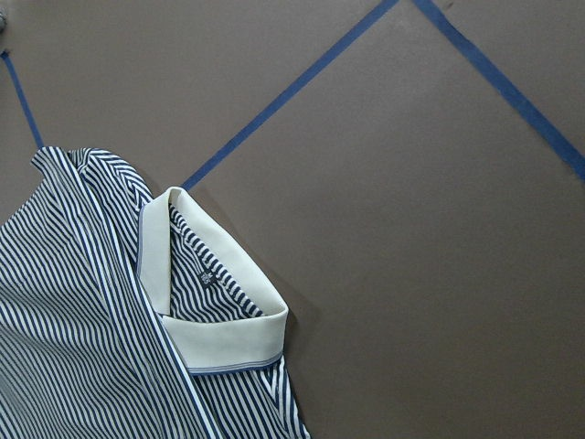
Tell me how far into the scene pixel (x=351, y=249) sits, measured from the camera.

Around 319mm.

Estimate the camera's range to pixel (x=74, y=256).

Around 405mm.

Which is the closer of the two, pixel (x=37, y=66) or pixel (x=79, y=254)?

Pixel (x=79, y=254).

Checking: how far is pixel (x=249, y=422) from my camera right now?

Around 325mm.

